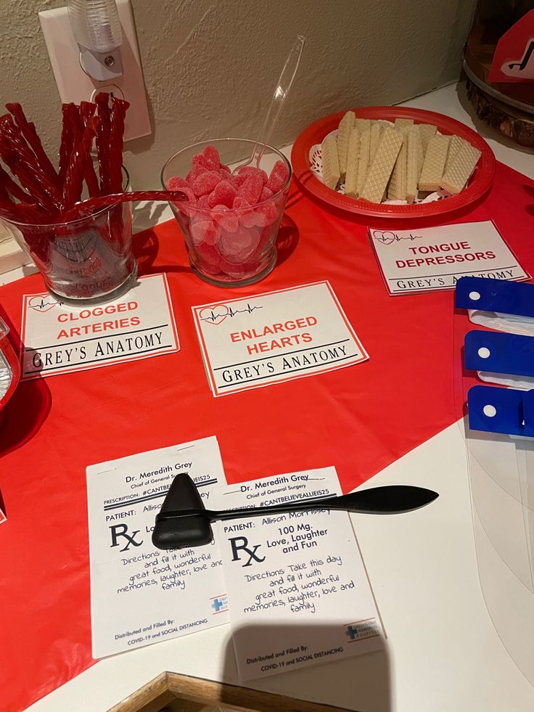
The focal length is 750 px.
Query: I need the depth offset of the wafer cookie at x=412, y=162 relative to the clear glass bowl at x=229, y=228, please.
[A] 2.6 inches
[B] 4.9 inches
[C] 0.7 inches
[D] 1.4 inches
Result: [B]
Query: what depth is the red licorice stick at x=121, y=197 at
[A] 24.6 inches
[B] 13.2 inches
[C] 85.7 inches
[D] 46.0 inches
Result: [A]
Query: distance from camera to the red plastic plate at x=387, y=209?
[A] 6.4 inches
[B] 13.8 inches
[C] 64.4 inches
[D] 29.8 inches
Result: [D]
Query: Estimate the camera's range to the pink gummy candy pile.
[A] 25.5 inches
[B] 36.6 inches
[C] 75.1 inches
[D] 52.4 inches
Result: [A]
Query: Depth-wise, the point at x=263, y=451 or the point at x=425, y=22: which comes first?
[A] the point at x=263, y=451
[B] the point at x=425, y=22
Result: [A]
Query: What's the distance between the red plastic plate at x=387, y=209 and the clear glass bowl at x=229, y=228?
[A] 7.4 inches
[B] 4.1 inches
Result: [A]
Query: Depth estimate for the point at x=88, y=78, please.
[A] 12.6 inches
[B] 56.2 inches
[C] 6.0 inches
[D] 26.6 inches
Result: [D]
